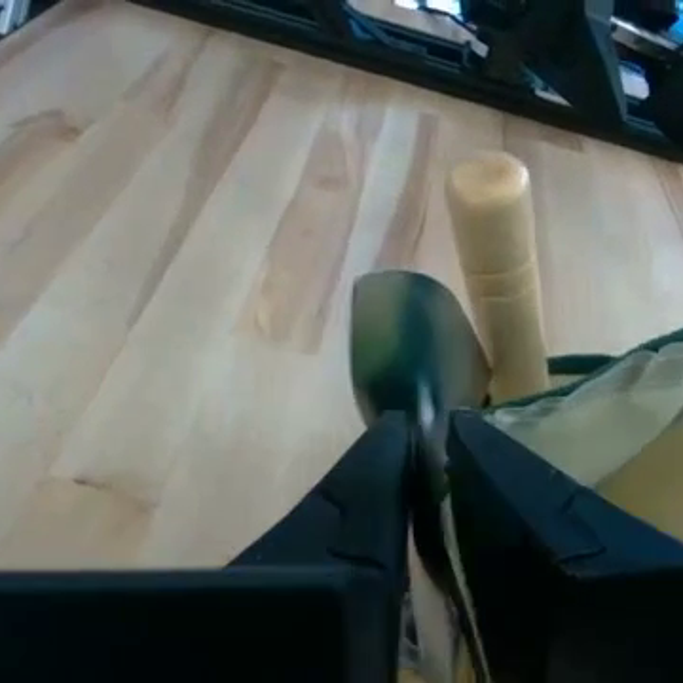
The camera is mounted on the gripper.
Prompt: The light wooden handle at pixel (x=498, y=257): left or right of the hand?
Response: right

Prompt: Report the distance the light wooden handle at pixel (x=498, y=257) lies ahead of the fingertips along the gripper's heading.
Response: 1 in

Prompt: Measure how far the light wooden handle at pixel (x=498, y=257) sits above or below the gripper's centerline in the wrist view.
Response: 1 in up

